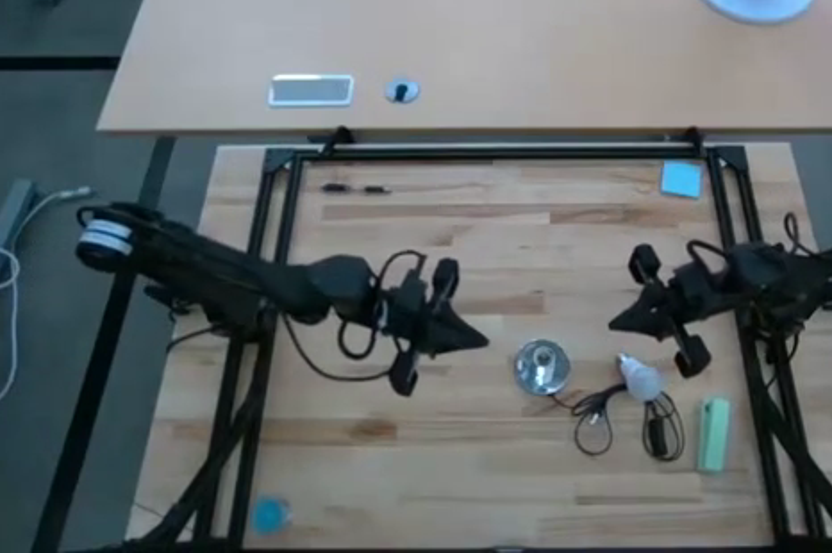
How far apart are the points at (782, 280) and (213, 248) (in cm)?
75.1
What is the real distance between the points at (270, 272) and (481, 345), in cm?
29.1
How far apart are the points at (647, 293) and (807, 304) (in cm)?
29.7
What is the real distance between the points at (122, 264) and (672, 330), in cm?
69.2
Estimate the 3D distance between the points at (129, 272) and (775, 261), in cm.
79.8
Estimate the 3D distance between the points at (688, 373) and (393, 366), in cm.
38.0
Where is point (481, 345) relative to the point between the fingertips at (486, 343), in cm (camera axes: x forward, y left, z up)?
-0.5, 0.7, -0.1
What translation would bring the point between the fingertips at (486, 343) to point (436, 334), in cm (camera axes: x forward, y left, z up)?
-1.9, 6.4, 1.5
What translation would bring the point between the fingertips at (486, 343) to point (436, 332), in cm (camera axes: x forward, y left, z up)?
-1.8, 6.4, 1.7
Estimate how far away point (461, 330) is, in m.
0.747
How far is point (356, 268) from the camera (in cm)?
69.0
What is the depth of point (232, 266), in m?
0.715
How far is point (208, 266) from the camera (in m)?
0.697
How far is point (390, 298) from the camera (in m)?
0.750
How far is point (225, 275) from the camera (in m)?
0.708
